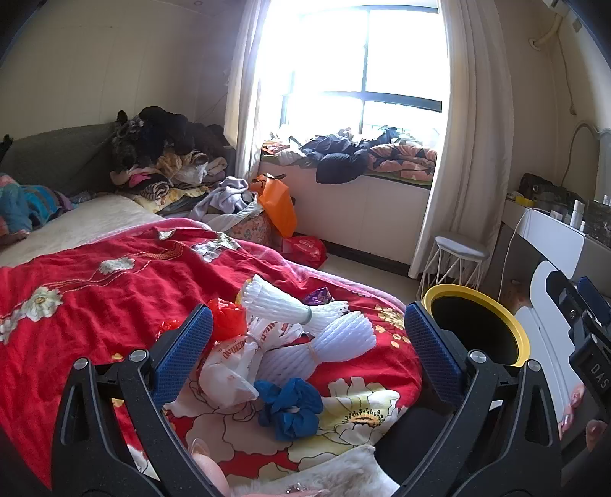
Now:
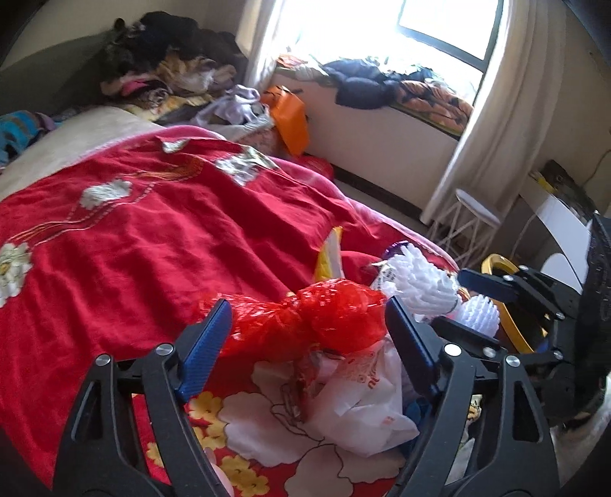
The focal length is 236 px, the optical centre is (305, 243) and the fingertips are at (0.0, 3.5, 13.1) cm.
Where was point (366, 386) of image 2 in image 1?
[221, 355]
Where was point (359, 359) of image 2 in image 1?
[224, 342]
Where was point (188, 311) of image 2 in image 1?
[156, 327]
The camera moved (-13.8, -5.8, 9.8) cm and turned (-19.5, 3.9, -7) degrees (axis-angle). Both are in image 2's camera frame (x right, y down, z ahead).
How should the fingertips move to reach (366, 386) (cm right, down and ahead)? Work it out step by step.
Match in image 1: (221, 355)
Lens distortion: too large to triangulate
Depth by eye ≈ 11.6 cm
Right of the camera ≈ 3.6 cm
Down from the camera ≈ 8.4 cm
From the fingertips = (right, down, depth) − fingertips = (3.6, 8.4, 11.6) − (0.0, 3.5, 13.1) = (3.6, 4.9, -1.5) cm
If I closed now, would that point be between the fingertips? no
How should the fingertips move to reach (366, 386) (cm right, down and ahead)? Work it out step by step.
Match in image 1: (221, 355)
Lens distortion: too large to triangulate
Depth by eye ≈ 11.6 cm
Right of the camera ≈ 3.5 cm
Down from the camera ≈ 8.4 cm
From the fingertips = (right, down, depth) − fingertips = (3.5, 8.4, 11.6) − (0.0, 3.5, 13.1) = (3.5, 4.9, -1.5) cm
If I closed now, would that point be between the fingertips? no
